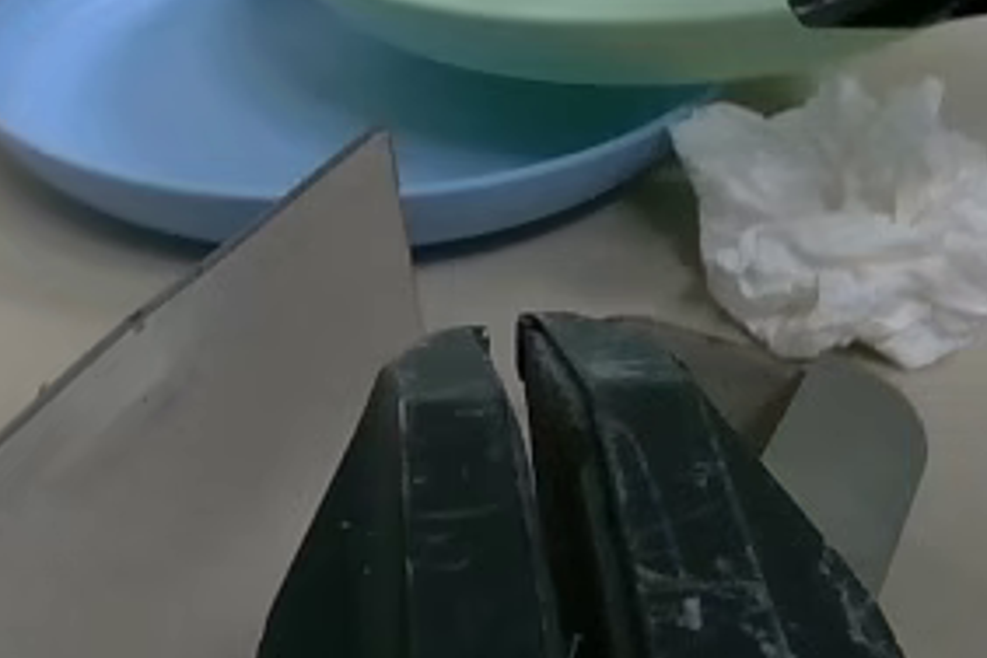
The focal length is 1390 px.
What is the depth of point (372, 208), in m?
0.20
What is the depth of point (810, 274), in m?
0.24
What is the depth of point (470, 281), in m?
0.26
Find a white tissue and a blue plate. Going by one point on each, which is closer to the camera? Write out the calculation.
White tissue: at (855, 225), depth ≈ 23.3 cm
Blue plate: at (155, 68), depth ≈ 34.4 cm
Compare the depths: 23.3 < 34.4
Closer to the camera: white tissue
